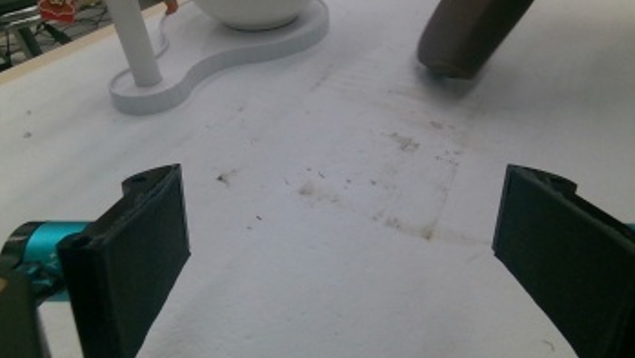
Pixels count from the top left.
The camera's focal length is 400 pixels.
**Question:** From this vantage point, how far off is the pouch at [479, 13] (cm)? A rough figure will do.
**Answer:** 27 cm.

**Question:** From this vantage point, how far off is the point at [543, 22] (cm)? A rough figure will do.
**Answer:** 42 cm.

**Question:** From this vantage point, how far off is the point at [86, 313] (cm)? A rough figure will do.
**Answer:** 7 cm.

